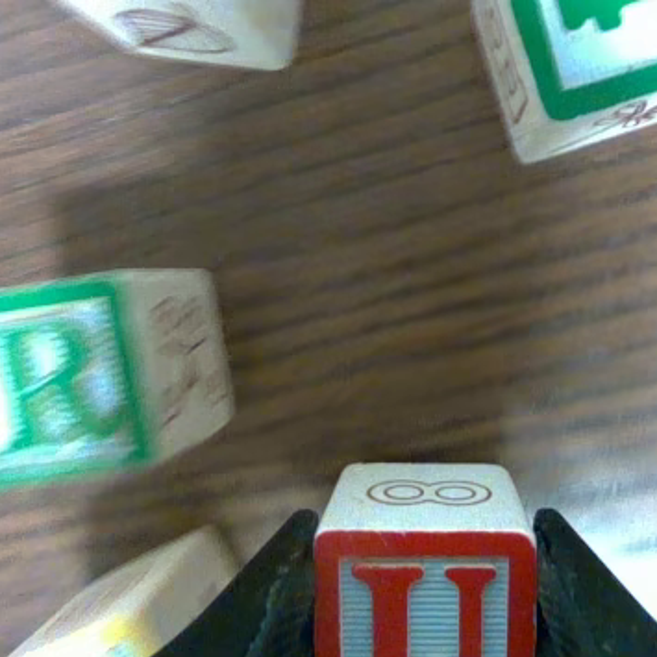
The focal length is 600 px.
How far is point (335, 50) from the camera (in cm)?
10.7
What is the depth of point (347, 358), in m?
0.113
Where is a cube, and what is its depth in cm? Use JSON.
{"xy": [84, 372], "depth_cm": 8.4}
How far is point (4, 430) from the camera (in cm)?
8.6
